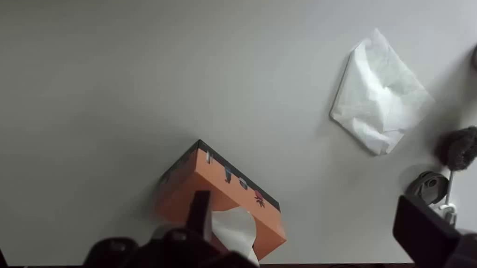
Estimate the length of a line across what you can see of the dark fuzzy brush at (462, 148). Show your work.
Physical size ≈ 6.8 cm
Edge pixels: (448, 133), (473, 159)
Apparent size = √((473 − 448)² + (159 − 133)²) = 36 px
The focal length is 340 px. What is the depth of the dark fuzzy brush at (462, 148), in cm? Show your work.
Distance from the camera = focal length × physical size / apparent size = 340 × 6.8 / 36 = 64.2 cm
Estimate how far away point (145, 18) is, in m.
0.550
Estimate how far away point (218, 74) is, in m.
0.606
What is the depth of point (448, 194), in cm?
76.5
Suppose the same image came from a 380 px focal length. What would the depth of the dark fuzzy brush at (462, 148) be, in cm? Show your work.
Distance from the camera = focal length × physical size / apparent size = 380 × 6.8 / 36 = 71.8 cm
